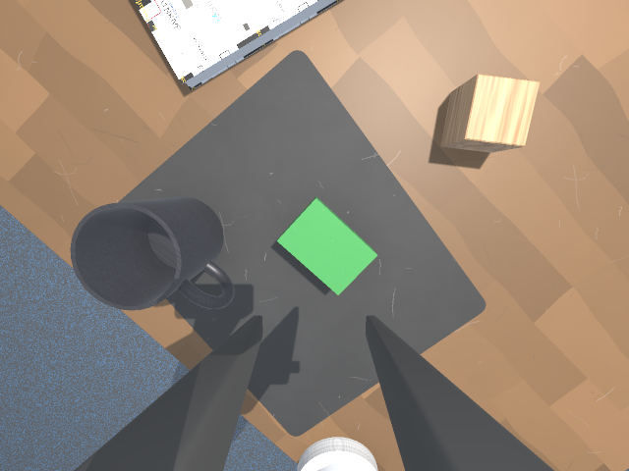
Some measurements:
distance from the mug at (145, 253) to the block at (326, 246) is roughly 0.168 m
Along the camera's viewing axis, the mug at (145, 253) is 0.277 m out.
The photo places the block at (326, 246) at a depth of 0.253 m.
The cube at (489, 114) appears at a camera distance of 0.224 m.
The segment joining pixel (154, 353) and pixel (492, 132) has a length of 1.527 m.
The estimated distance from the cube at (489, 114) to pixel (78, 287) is 1.600 m.
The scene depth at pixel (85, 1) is 0.256 m.
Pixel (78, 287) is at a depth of 1.288 m.
